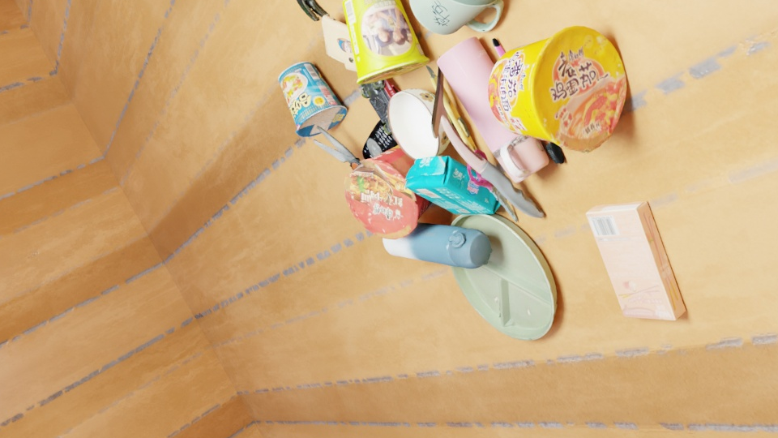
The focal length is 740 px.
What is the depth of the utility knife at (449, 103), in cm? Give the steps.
Edge pixels: (432, 69), (472, 150)
Actual span across the view ≈ 13.3 cm
Apparent span = sqrt((472 - 432)^2 + (150 - 69)^2) = 90 px
Distance = focal length * actual span / apparent span = 740 * 13.3 / 90 = 109.4 cm
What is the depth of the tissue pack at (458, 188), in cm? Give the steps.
Edge pixels: (413, 163), (496, 212)
Actual span across the view ≈ 14.3 cm
Apparent span = sqrt((496 - 413)^2 + (212 - 163)^2) = 96 px
Distance = focal length * actual span / apparent span = 740 * 14.3 / 96 = 110.2 cm
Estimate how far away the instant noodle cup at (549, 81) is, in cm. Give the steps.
Edge pixels: (487, 89), (628, 89)
Actual span across the view ≈ 16.5 cm
Apparent span = 628 - 487 = 141 px
Distance = focal length * actual span / apparent span = 740 * 16.5 / 141 = 86.6 cm
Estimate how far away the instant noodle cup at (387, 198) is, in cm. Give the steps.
Edge pixels: (371, 158), (403, 237)
Actual span across the view ≈ 13.6 cm
Apparent span = sqrt((403 - 371)^2 + (237 - 158)^2) = 85 px
Distance = focal length * actual span / apparent span = 740 * 13.6 / 85 = 118.4 cm
